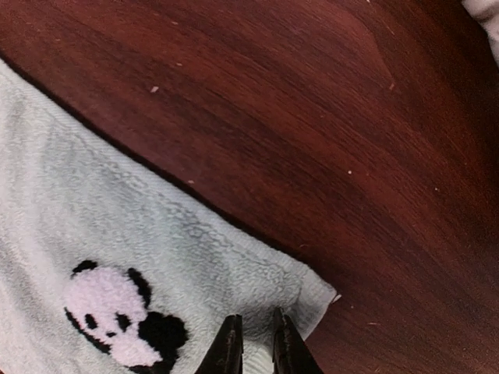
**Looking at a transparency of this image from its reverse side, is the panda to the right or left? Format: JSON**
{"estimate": "right"}

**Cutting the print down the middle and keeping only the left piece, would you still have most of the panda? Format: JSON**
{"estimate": "yes"}

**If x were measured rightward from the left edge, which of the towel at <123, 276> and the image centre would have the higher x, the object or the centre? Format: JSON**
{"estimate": "the centre"}

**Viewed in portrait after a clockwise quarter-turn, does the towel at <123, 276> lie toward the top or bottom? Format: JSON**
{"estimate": "top"}

